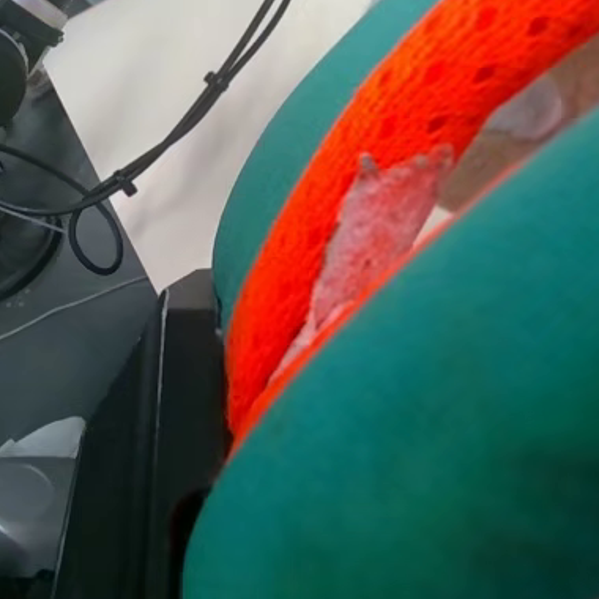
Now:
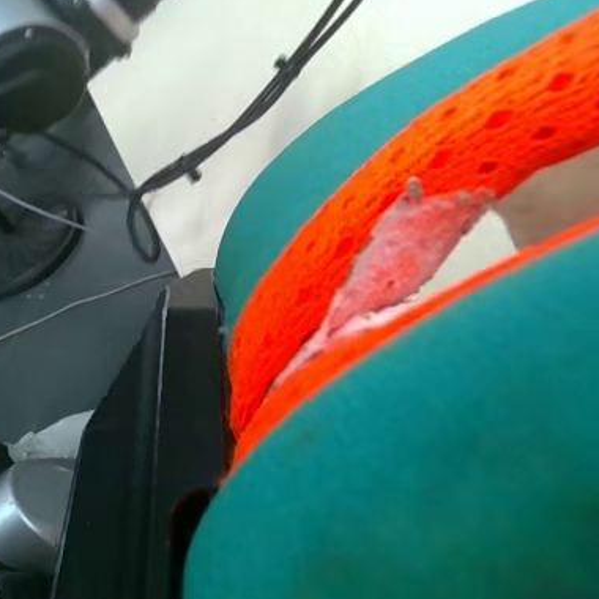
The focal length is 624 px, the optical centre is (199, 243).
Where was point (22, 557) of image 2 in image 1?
out of view
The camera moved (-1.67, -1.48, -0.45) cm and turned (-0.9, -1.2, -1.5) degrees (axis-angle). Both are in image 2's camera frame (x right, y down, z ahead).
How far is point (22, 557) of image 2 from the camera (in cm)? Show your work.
Same point in image 1: out of view, so can't triangulate
Depth by eye ~ 41.5 cm
